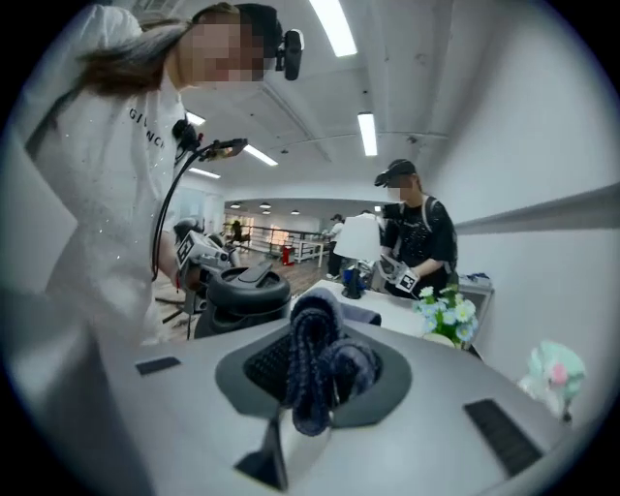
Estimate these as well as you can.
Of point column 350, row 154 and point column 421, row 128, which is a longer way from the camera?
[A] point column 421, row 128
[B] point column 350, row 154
B
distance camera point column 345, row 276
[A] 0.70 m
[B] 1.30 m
A
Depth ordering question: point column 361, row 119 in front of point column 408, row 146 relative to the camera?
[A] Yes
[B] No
A
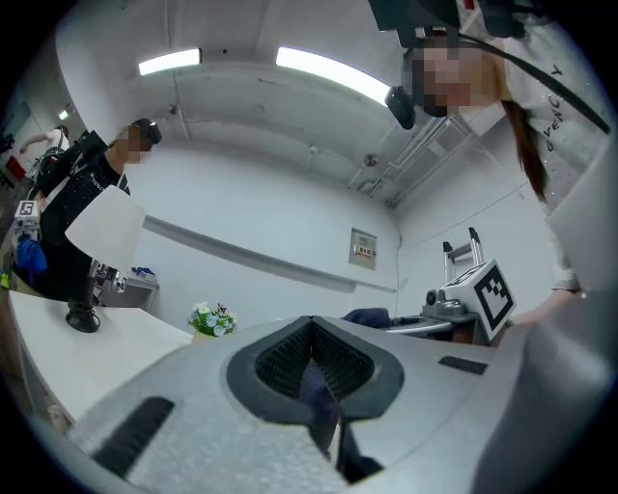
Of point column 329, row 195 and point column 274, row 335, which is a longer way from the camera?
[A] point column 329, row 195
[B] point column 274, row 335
A
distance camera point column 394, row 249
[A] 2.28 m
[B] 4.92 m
A
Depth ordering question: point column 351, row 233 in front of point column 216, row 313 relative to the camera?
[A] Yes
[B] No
B
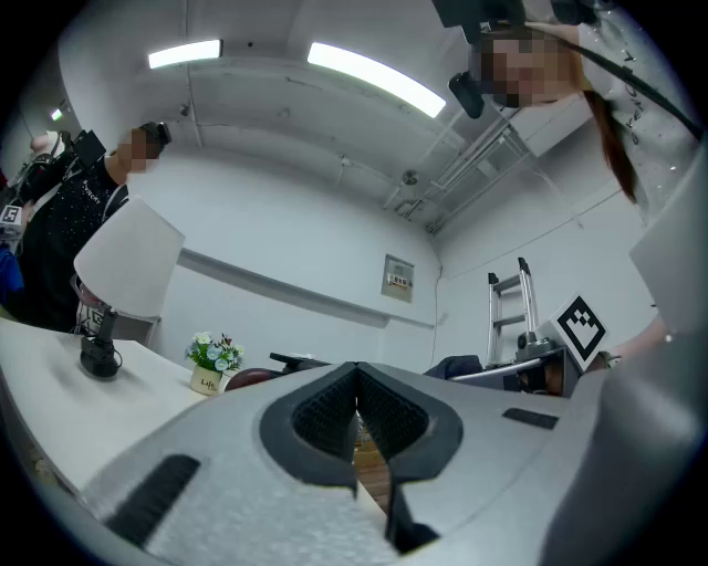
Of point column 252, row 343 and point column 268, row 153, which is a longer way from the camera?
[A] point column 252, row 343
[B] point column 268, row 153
B
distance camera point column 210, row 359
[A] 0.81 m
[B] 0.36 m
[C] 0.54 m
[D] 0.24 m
B
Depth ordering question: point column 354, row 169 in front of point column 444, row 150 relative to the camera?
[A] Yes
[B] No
B
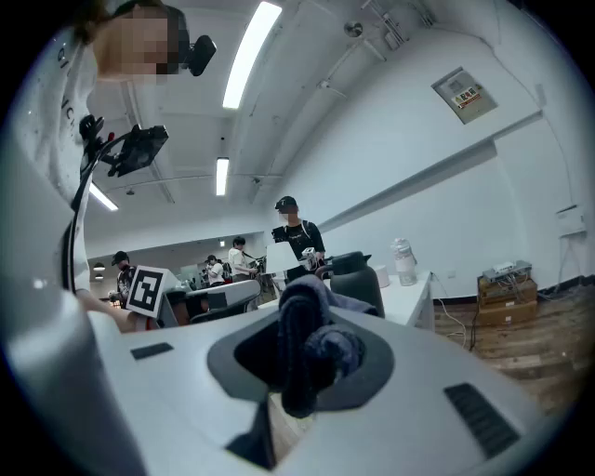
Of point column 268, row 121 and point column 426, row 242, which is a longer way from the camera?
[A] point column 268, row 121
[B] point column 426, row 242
A
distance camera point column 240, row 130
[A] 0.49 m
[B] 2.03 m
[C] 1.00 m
B
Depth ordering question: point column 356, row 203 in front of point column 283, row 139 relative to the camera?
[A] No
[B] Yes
B
